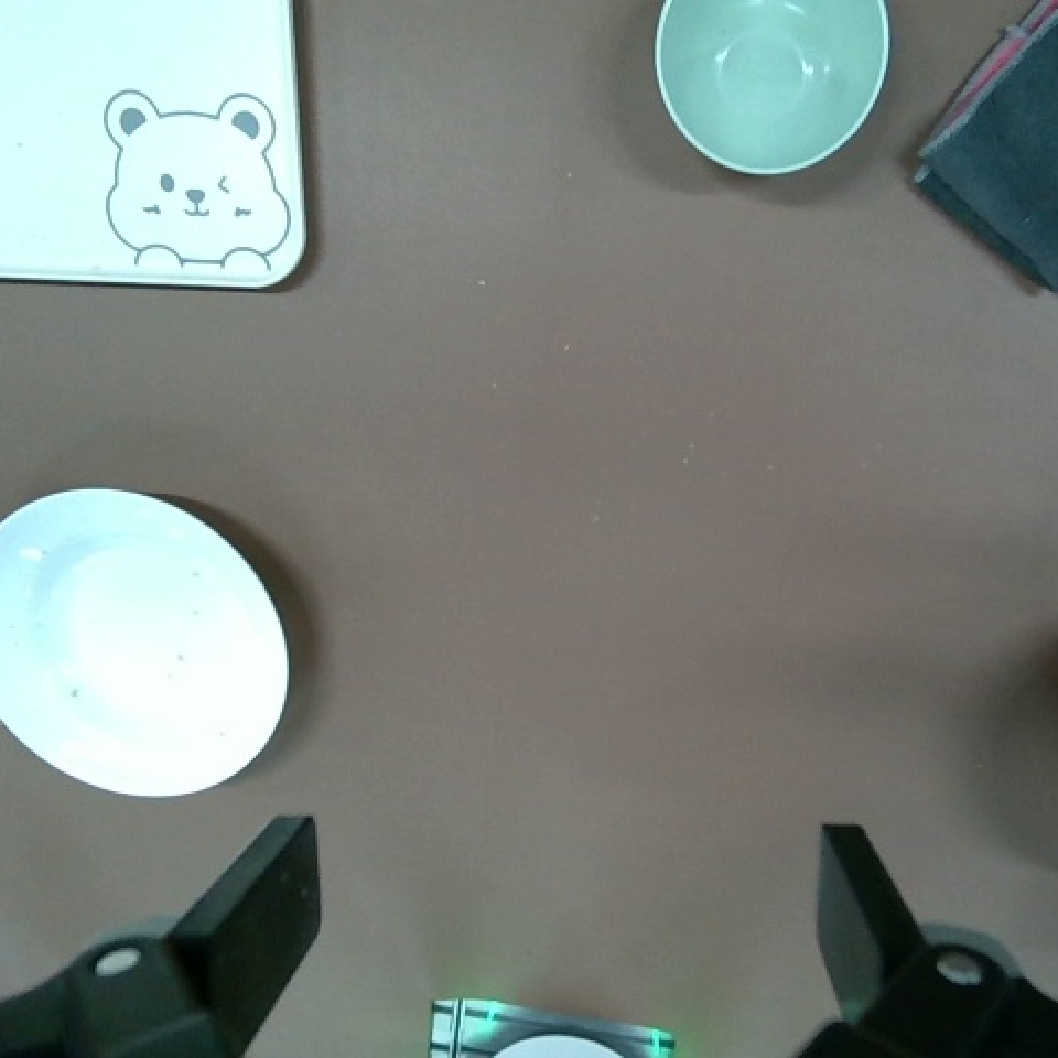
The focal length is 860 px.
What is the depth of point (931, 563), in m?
0.557
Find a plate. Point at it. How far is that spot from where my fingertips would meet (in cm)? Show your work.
Where the fingertips would meet: at (575, 843), depth ≈ 16.4 cm
Plate: at (124, 638), depth ≈ 59.9 cm
Forward = object depth - fingertip depth = 59.9 - 16.4 = 43.5 cm
Right of the fingertips ≈ -34.8 cm
Down from the fingertips ≈ 1.5 cm
Total distance = √(forward² + right² + down²) = √(43.5² + (-34.8)² + 1.5²) = 55.7 cm
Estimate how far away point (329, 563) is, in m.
0.581
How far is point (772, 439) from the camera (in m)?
0.542
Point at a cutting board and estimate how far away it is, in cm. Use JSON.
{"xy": [109, 142], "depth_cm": 51.2}
